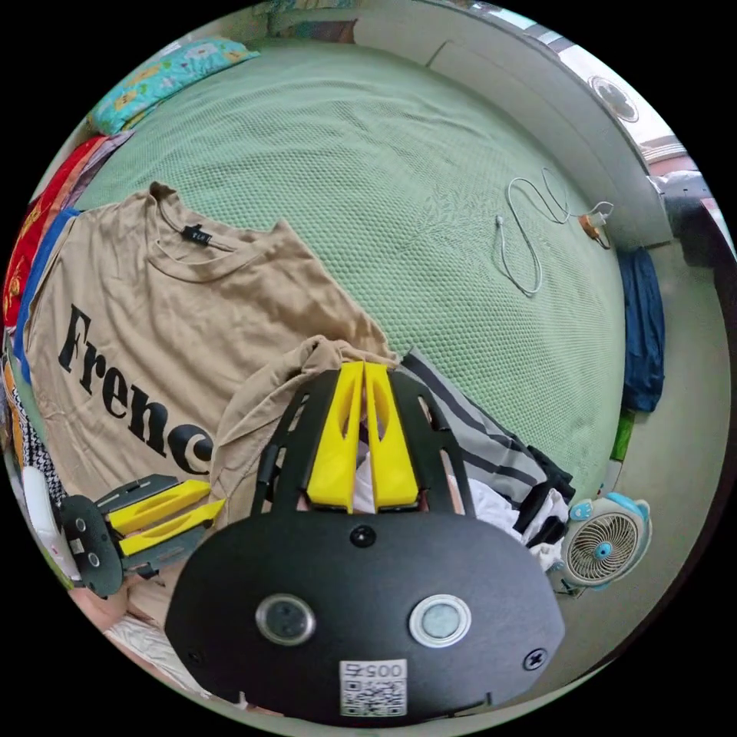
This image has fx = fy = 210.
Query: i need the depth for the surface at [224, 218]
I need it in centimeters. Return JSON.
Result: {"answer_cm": 15.7}
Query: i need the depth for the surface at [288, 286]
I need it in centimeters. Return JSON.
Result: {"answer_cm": 16.7}
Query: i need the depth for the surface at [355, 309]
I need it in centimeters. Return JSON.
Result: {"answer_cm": 17.1}
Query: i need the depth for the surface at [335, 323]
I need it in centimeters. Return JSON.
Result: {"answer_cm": 17.0}
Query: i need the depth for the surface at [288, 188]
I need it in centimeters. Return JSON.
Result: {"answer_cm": 17.3}
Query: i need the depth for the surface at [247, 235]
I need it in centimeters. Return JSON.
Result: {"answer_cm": 16.2}
